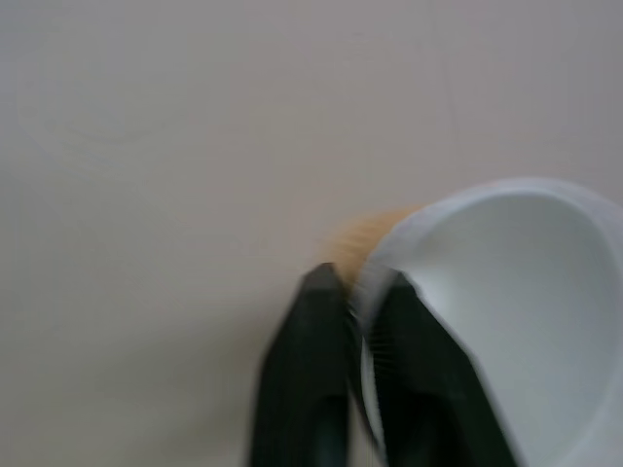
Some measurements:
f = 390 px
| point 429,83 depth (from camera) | 21 cm |
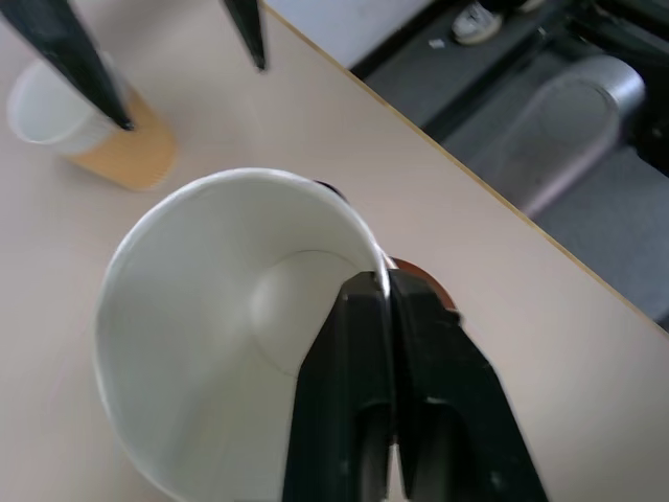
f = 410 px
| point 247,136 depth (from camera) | 31 cm |
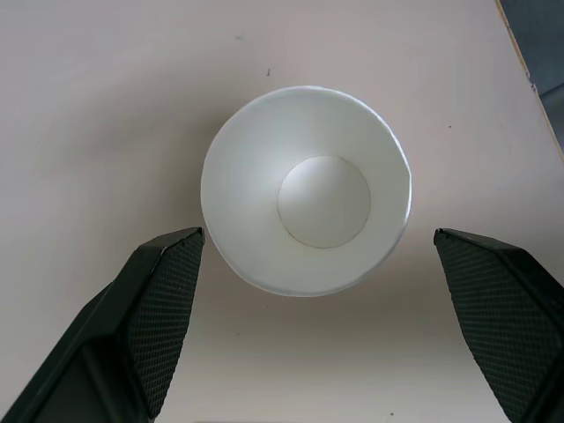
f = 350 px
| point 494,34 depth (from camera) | 18 cm |
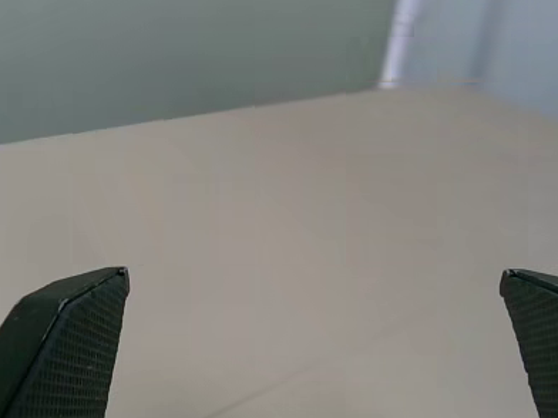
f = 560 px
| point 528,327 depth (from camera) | 9 cm |
